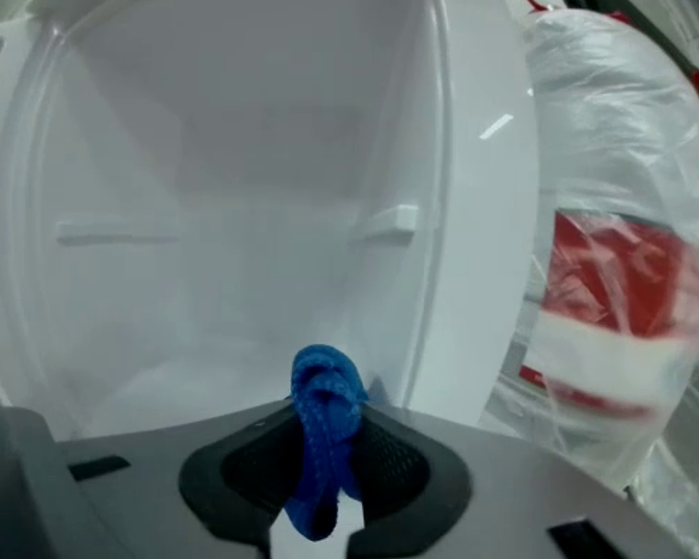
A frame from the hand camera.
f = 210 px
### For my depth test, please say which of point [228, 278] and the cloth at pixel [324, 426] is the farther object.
point [228, 278]

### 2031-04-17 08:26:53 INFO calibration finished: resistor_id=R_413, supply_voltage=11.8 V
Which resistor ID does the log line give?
The log line gives the resistor ID as R_413.

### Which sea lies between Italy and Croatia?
The Adriatic Sea

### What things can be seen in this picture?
A gripper, a blue cloth, a white hollow interior with small ledges, and a clear plastic wrapping with red and white showing through are in view.

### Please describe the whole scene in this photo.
A gripper with dark fingertips is pinching a blue cloth in front of a smooth, white, hollow space with small ledges on its side walls. To the right, outside the white space, there is something in clear plastic wrapping with red and white areas showing through.

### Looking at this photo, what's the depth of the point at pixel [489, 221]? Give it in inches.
2.5

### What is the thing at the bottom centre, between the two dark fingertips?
A blue cloth

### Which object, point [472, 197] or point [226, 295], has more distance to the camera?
point [226, 295]

